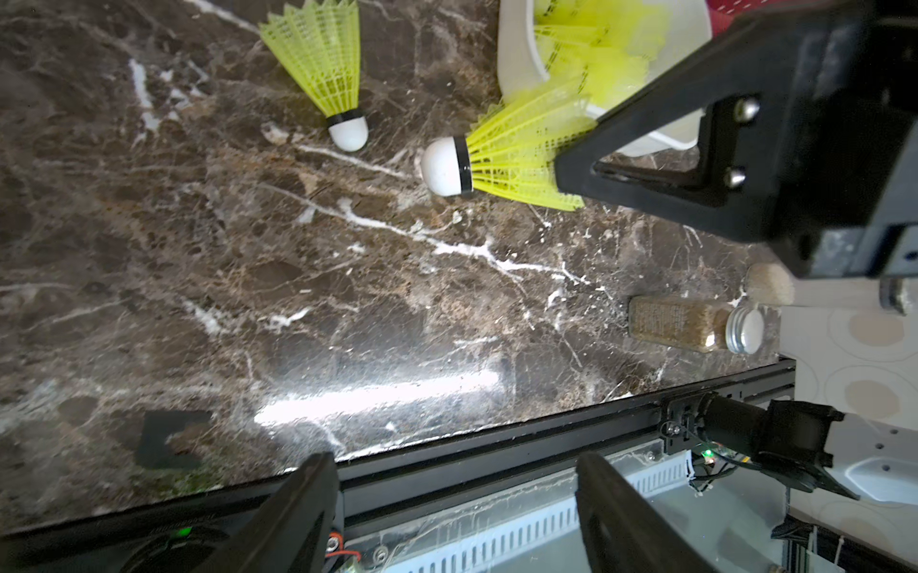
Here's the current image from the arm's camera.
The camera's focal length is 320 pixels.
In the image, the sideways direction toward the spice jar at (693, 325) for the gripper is right.
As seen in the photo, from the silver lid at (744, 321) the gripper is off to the left.
